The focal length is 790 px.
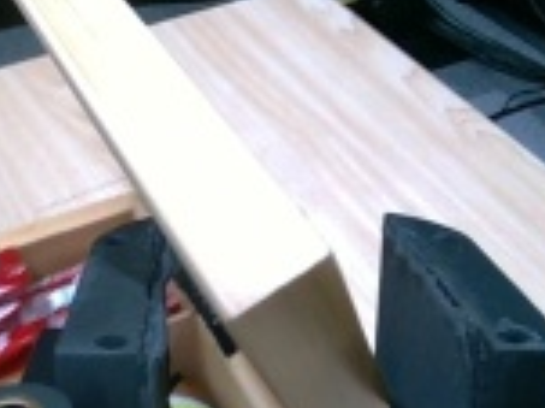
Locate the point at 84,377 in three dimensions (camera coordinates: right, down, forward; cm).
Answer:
(-1.8, 1.6, 7.1)

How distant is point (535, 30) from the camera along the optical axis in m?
1.741

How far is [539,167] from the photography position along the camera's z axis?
0.533m

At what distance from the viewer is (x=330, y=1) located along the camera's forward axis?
66.3 centimetres

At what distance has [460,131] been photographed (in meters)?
0.553

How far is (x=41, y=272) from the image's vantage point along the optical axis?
1.192 ft

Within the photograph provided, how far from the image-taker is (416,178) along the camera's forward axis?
1.690 ft

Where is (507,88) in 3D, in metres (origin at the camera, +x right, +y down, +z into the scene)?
(0.492, -0.243, 1.712)

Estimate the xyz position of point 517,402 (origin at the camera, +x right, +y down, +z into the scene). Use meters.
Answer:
(0.023, 0.018, 0.074)

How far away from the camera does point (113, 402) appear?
7.2 centimetres

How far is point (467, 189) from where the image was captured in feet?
1.679

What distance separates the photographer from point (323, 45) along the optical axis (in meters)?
0.615
